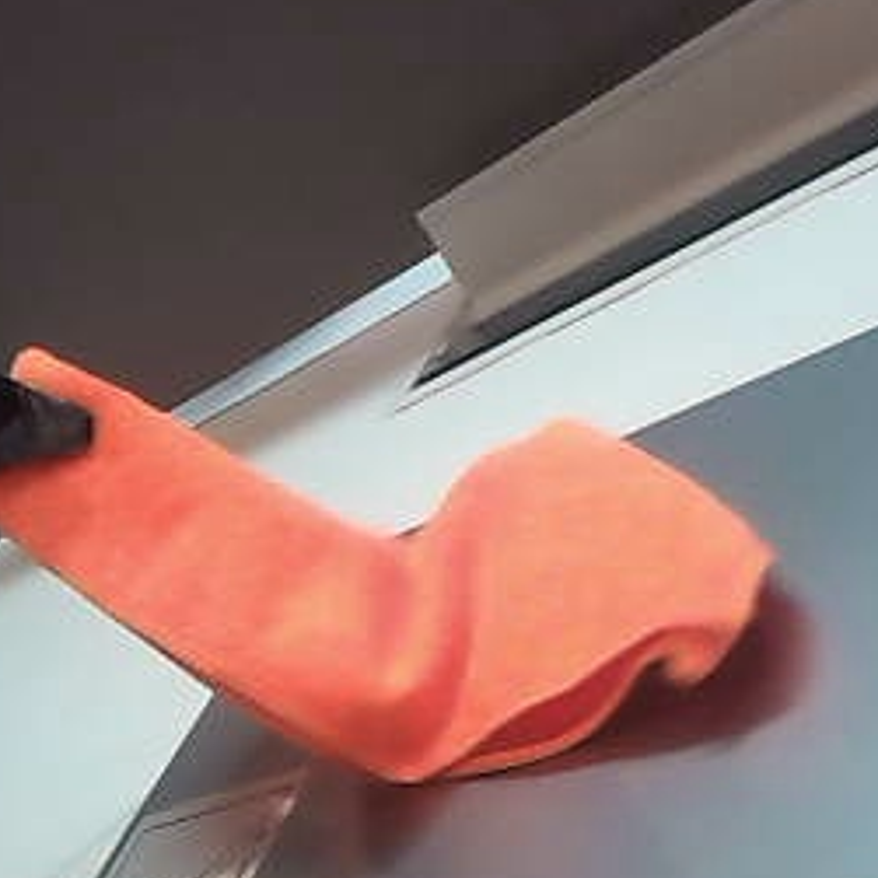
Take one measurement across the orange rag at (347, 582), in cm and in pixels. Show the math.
Actual span ≈ 19.4 cm
Edges: (12, 538), (737, 634)
Span in pixels = √((737 - 12)² + (634 - 538)²) = 731 px
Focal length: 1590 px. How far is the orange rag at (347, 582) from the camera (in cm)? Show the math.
Distance from the camera = focal length · actual span / span in pixels = 1590 · 19.4 / 731 = 42.2 cm
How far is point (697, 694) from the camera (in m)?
0.382
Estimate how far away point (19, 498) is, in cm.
43.3
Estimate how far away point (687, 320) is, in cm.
63.5
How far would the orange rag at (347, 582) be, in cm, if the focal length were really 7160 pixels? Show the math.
Distance from the camera = focal length · actual span / span in pixels = 7160 · 19.4 / 731 = 190.0 cm
